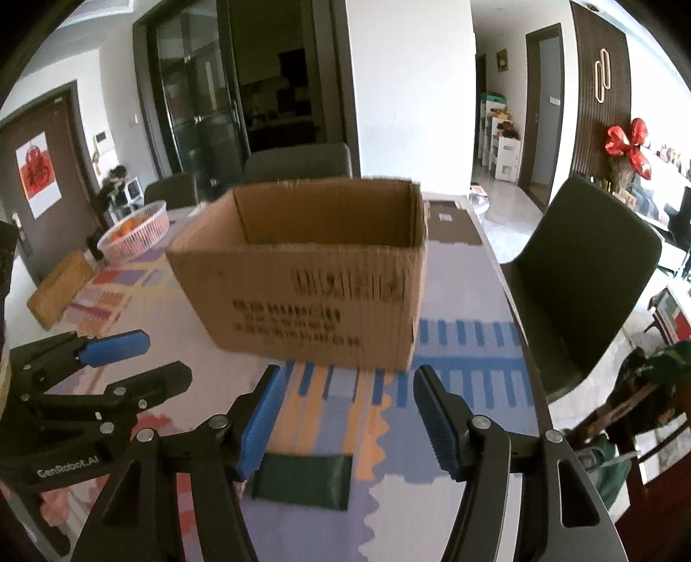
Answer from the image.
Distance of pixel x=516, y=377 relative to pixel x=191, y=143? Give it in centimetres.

215.8 centimetres

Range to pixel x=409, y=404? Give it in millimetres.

240 millimetres

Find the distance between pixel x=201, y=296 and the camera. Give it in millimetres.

234 millimetres

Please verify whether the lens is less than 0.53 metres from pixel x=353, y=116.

Nope

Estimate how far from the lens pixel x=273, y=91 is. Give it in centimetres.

258.1 centimetres

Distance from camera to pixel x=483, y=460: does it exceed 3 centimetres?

Yep

